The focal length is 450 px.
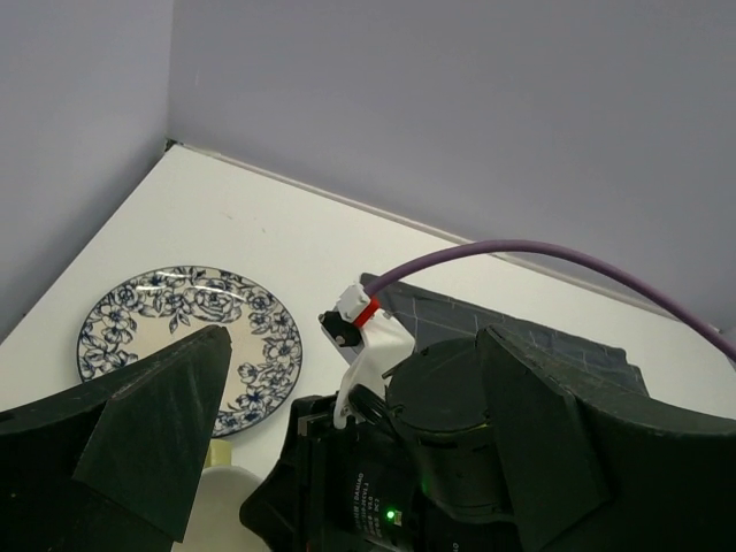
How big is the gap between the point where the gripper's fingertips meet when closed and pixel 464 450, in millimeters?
60

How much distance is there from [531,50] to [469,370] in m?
0.588

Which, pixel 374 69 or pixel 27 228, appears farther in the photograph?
pixel 374 69

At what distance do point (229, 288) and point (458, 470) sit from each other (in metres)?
0.428

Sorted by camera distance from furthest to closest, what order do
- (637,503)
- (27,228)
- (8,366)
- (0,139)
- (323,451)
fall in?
(27,228)
(8,366)
(0,139)
(323,451)
(637,503)

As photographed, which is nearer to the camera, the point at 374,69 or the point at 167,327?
the point at 167,327

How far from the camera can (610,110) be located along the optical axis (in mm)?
664

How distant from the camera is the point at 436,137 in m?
0.715

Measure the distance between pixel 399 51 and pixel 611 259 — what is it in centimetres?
55.4

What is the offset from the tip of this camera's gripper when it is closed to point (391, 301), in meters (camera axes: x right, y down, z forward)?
(0.034, 0.011, 0.481)

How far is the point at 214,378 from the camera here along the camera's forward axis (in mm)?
136

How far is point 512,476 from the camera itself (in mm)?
118

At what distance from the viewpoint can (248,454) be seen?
42.1 cm

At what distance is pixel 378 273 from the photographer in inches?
26.57

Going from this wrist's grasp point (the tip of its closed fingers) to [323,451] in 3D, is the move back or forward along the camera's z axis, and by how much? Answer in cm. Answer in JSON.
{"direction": "forward", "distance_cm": 8.5}

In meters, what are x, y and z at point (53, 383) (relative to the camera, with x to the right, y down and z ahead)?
(-0.288, 0.091, 0.403)

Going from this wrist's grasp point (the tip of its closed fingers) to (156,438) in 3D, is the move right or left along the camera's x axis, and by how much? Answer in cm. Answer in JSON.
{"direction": "left", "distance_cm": 4.2}

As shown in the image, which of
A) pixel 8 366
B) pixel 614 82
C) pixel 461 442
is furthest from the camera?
pixel 614 82

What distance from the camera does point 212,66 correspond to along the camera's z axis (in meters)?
0.662

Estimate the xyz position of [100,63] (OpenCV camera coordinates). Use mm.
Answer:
(-292, -236, 480)

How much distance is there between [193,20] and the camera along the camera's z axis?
61.9cm

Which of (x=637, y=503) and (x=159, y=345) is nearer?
(x=637, y=503)

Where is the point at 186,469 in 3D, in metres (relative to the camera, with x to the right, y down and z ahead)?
(-0.048, 0.049, 0.116)

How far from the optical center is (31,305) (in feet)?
1.550

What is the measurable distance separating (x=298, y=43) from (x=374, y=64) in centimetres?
11.1

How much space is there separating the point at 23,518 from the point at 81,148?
0.540 metres

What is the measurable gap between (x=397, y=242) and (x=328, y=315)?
1.585ft
